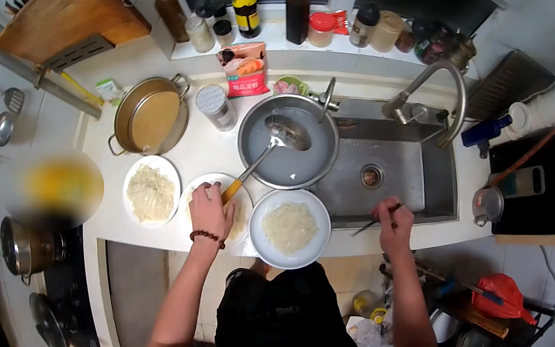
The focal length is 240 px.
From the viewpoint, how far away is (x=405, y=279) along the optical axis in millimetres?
367

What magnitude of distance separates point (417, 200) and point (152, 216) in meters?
1.047

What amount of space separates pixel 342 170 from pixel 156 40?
84.8 centimetres

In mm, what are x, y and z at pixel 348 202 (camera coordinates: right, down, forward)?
(287, 118, 916)

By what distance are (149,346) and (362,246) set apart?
2.160 feet

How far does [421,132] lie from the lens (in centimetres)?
86.1

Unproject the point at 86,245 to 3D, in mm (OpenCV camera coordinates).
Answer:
(-804, 300, 705)

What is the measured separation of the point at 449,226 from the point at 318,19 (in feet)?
2.678

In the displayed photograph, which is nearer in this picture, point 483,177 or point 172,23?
point 172,23

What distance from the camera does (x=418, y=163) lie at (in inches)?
36.06

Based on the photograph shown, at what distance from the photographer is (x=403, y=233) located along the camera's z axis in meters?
0.376

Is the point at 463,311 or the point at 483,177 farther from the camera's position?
the point at 483,177

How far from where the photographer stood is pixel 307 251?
64.5 centimetres

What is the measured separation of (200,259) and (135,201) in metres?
0.412

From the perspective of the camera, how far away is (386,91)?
2.467ft

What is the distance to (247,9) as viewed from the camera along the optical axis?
51.6cm

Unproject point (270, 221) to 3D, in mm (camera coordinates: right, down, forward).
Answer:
(-19, 140, 674)

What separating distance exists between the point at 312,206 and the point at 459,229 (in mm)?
582

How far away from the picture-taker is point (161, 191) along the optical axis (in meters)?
0.696

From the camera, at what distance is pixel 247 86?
70.2 centimetres
